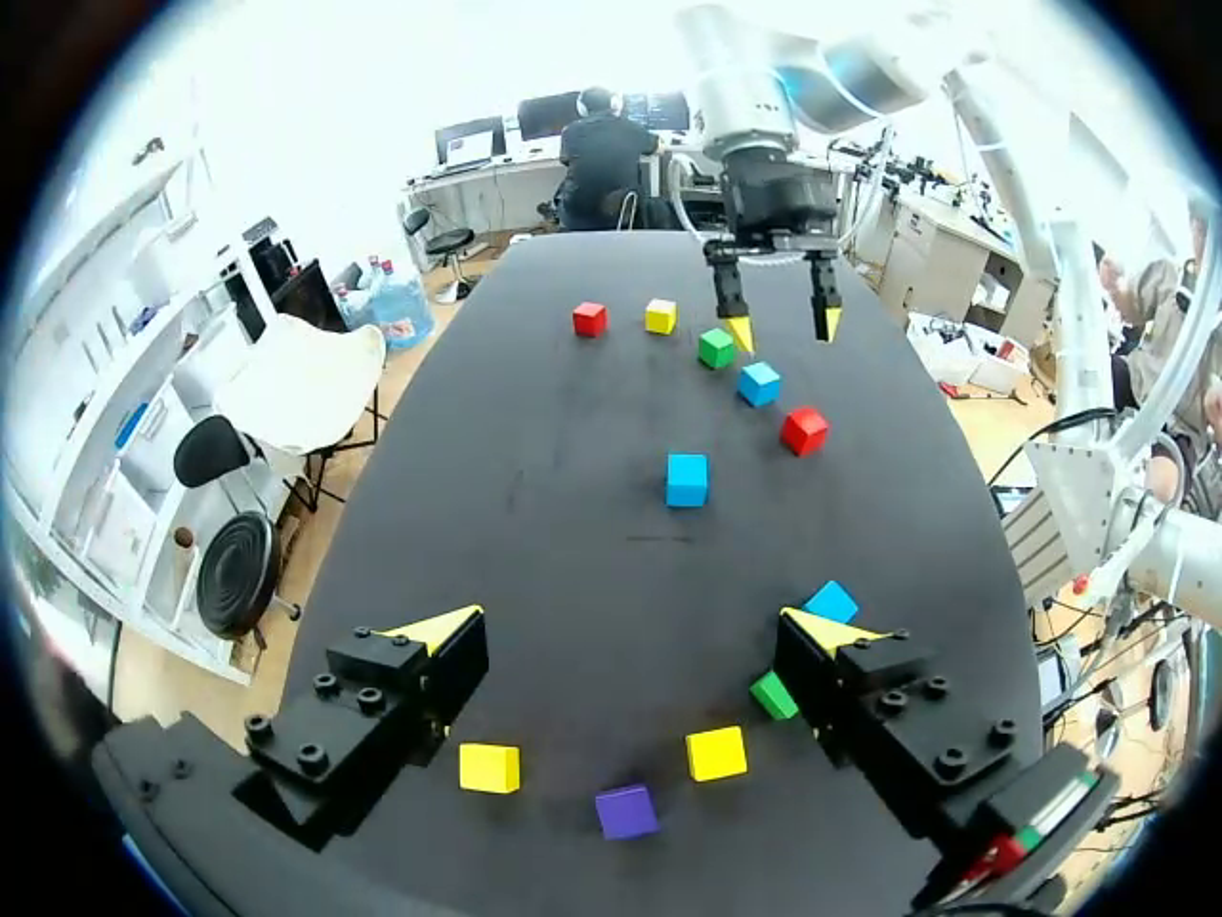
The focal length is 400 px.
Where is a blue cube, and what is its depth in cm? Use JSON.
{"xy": [684, 469], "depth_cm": 31.2}
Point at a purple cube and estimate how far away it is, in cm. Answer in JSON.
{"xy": [625, 810], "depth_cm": 16.4}
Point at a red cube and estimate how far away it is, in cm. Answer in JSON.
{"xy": [804, 430], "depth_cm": 33.1}
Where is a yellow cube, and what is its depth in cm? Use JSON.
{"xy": [715, 753], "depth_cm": 18.4}
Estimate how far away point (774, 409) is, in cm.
39.1
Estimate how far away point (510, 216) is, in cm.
261.3
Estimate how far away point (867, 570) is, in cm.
27.8
